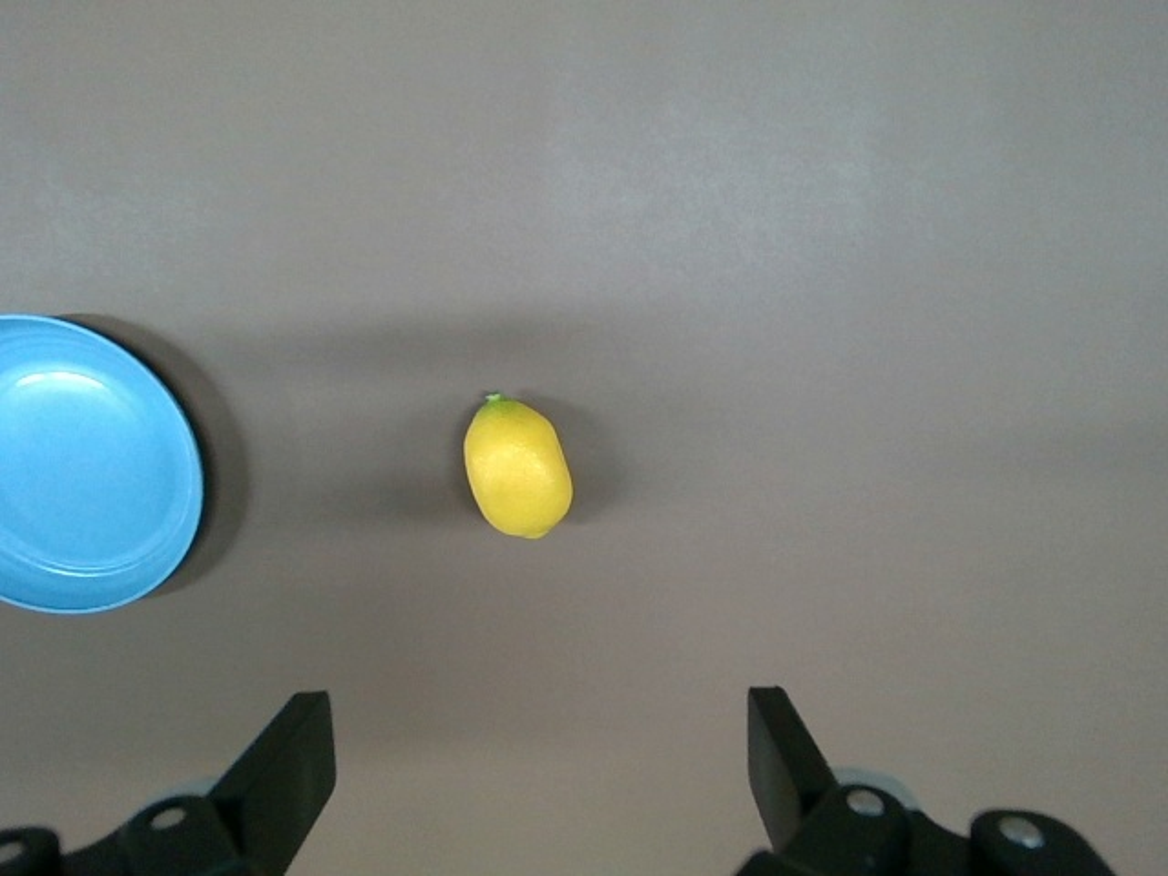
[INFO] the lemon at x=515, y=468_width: 6 cm
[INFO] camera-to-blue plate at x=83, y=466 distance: 46 cm
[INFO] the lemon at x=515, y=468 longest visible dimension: 9 cm
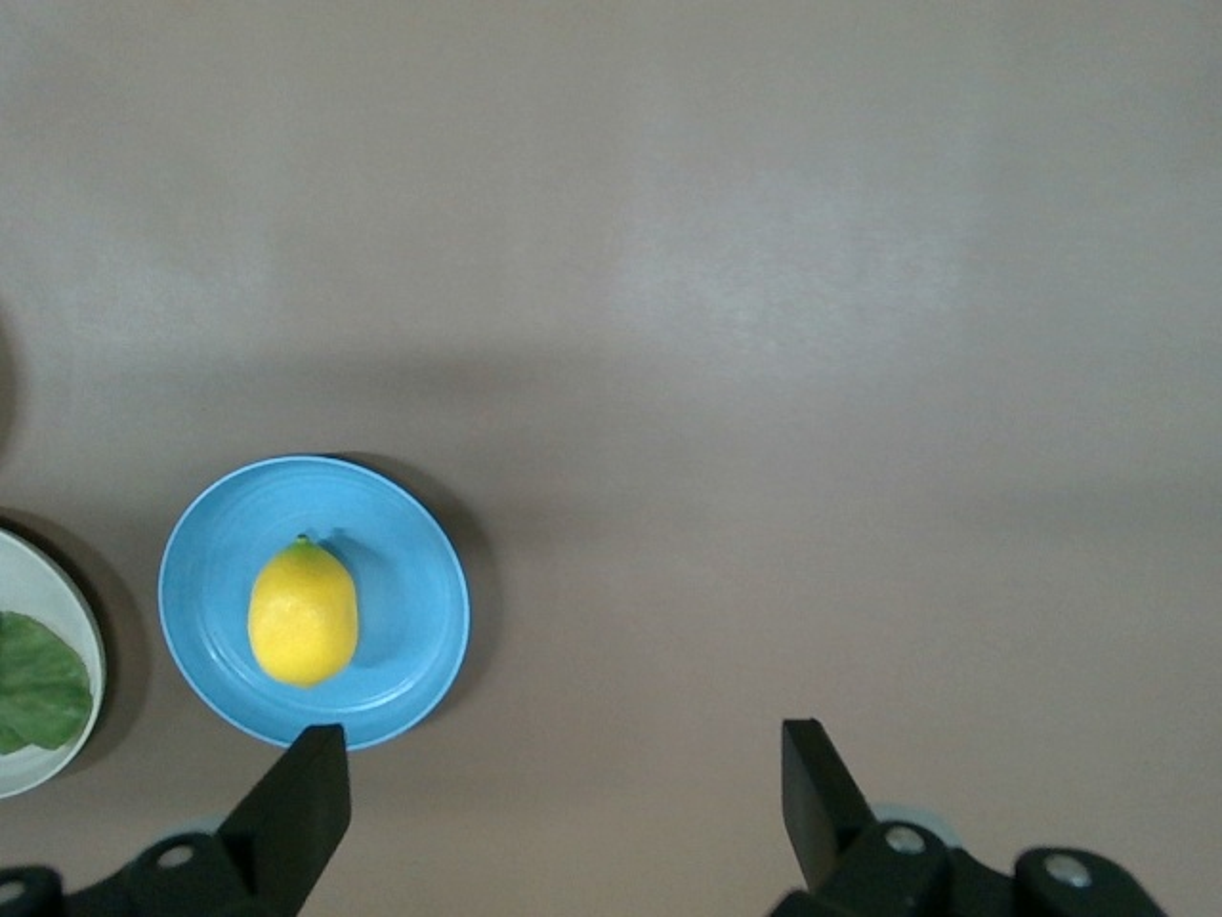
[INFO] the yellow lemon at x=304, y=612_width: 6 cm
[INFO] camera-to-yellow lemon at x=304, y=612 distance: 43 cm
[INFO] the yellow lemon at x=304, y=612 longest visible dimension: 9 cm
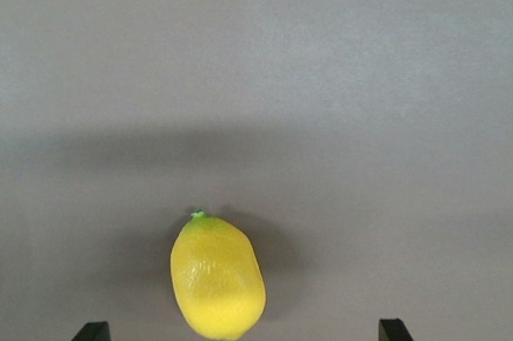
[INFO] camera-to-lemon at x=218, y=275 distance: 30 cm
